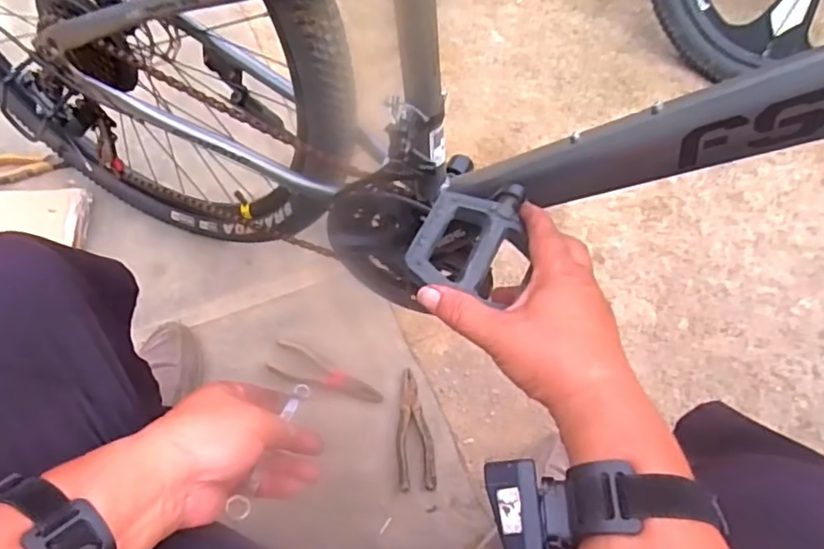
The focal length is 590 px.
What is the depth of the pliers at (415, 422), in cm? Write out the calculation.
Edges: (403, 371), (410, 486)
Real size across the view ≈ 16.3 cm
Size in the image = √((410 − 403)² + (486 − 371)²) = 115 px
Distance = focal length × real size / size in the image = 590 × 16.3 / 115 = 83.6 cm
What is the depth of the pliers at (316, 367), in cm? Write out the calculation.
Edges: (275, 349), (382, 396)
Real size across the view ≈ 16.5 cm
Size in the image = √((382 − 275)² + (396 − 349)²) = 117 px
Distance = focal length × real size / size in the image = 590 × 16.5 / 117 = 83.2 cm
